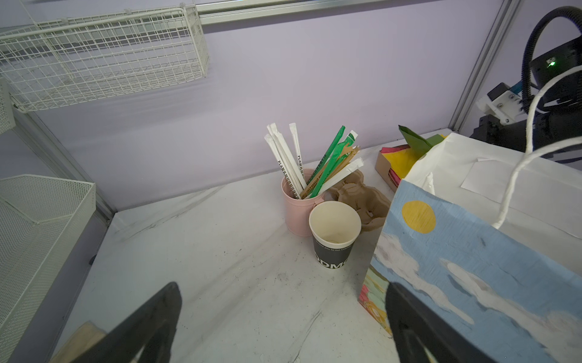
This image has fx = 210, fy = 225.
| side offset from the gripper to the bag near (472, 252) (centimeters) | right by 15.0 |
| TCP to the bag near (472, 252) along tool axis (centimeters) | 5.8 |
